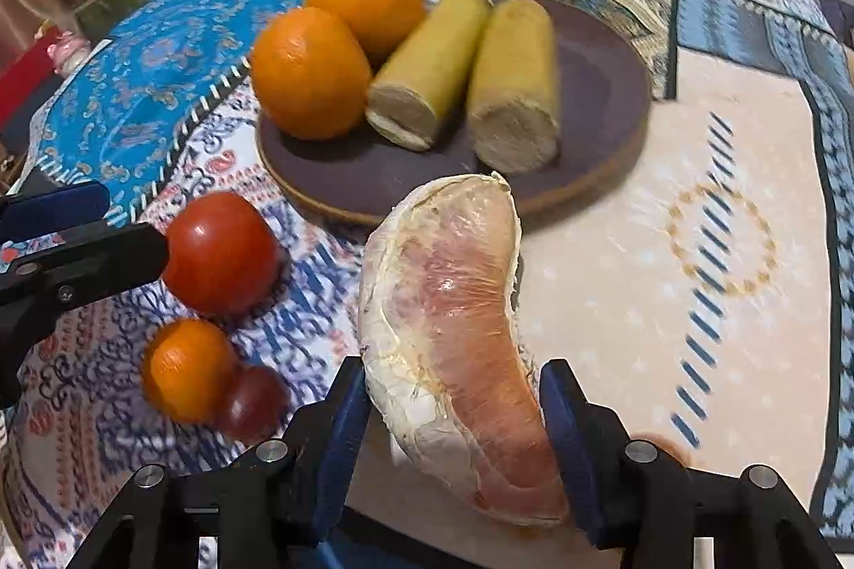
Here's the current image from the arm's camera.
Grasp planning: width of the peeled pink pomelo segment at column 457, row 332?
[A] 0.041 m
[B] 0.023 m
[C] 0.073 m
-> [A]
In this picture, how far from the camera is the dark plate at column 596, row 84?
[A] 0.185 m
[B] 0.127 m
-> [A]
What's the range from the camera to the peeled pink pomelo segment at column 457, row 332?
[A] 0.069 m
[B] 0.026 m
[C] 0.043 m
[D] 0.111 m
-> [D]
